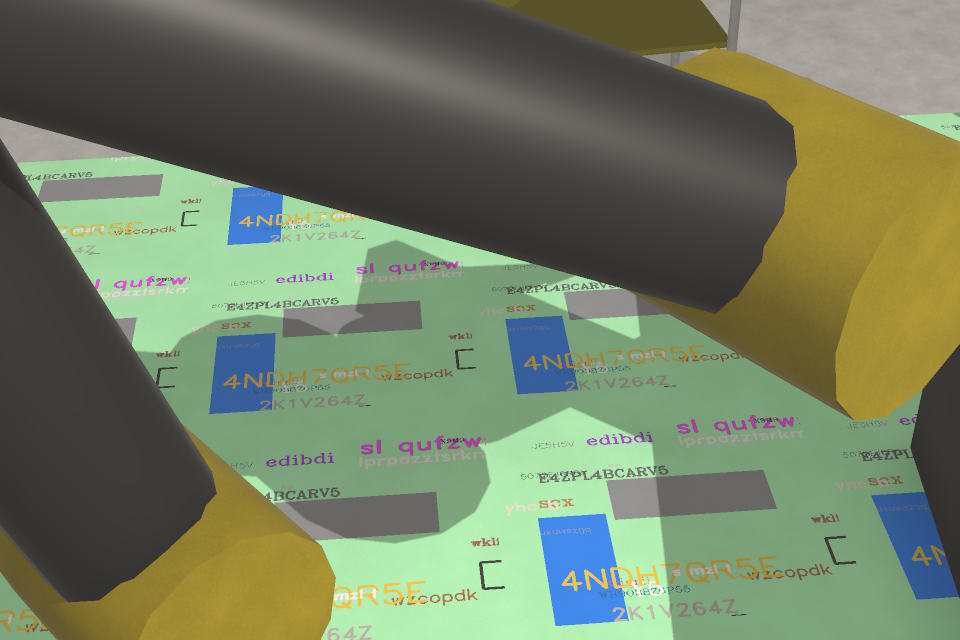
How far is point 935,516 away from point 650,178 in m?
0.338

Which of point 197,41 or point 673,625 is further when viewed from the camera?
point 673,625

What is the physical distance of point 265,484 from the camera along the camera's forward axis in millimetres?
667

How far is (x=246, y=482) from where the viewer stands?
19.54 inches

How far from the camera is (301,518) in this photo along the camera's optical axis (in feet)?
2.129

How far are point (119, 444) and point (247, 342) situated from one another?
34.2 cm

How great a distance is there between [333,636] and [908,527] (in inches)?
10.07

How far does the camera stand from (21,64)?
30.9cm

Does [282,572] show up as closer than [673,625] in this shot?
Yes

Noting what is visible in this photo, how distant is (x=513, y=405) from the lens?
71.1 centimetres

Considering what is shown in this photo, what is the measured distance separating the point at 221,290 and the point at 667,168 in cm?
46.6

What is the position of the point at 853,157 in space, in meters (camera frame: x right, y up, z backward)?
(0.099, 0.043, -0.383)

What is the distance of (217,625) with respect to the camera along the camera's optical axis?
1.497 feet

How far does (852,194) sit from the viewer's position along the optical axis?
37.6cm

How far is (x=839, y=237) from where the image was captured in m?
0.374

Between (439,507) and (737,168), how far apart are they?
0.313 meters

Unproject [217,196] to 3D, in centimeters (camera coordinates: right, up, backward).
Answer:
(-15.8, 7.4, -87.4)

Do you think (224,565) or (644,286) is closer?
(644,286)

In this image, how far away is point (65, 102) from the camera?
31.7cm

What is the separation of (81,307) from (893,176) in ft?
0.717

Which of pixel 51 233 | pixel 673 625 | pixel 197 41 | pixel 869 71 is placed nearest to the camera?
pixel 197 41

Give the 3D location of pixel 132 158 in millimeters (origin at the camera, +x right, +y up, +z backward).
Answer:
(-219, 102, -913)

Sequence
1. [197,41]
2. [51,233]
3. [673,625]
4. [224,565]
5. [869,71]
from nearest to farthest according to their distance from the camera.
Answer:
[197,41]
[51,233]
[224,565]
[673,625]
[869,71]
